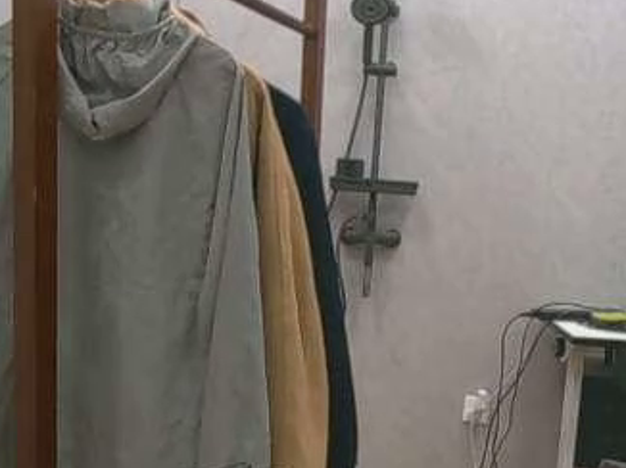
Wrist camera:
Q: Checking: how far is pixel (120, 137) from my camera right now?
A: About 103.0 cm from the camera.
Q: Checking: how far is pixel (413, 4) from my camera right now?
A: About 248.9 cm from the camera.
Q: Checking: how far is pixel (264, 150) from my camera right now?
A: About 106.6 cm from the camera.
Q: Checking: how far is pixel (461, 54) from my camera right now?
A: About 247.6 cm from the camera.
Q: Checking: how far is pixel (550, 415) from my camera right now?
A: About 244.2 cm from the camera.
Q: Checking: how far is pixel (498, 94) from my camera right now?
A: About 246.5 cm from the camera.
